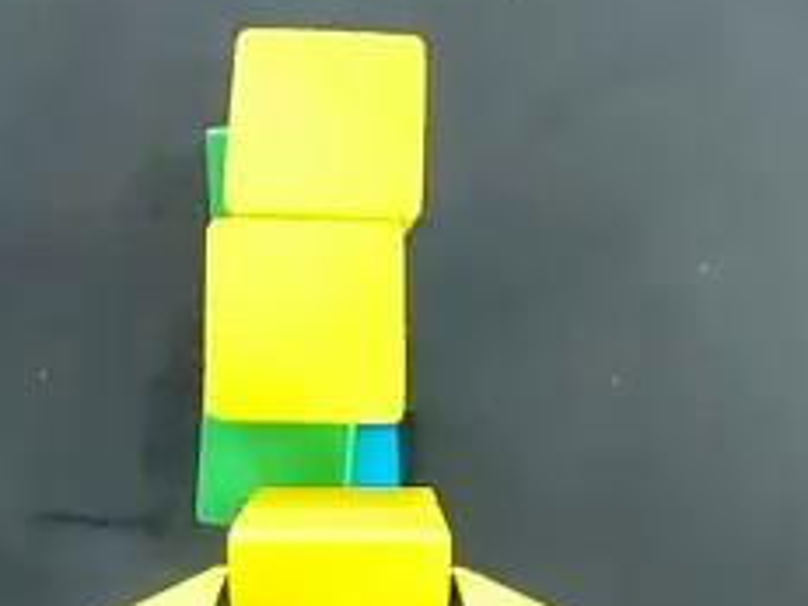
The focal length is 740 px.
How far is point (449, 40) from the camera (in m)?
0.204
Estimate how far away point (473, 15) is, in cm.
20.4
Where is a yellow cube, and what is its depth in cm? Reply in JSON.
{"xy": [330, 106], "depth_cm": 11.3}
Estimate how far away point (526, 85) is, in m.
0.203
